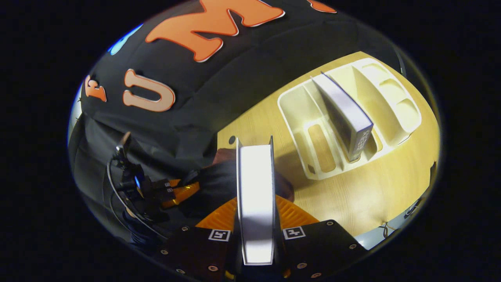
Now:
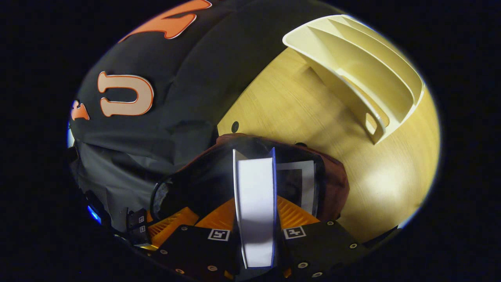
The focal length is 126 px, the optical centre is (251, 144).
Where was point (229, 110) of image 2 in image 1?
[230, 124]
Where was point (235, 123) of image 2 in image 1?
[233, 136]
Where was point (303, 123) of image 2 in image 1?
[278, 152]
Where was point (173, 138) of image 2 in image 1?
[179, 135]
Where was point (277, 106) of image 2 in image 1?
[265, 133]
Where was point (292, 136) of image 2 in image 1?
hidden
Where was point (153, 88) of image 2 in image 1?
[175, 97]
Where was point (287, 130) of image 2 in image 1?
hidden
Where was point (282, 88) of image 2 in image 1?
[273, 120]
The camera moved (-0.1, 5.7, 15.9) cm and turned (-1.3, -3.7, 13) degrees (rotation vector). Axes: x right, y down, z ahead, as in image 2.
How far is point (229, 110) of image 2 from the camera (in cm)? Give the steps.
Same point in image 1: (230, 124)
Lens distortion: too large to triangulate
Depth: about 61.3 cm
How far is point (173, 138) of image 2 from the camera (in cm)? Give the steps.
Same point in image 1: (179, 135)
Lens distortion: too large to triangulate
Depth: about 59.3 cm
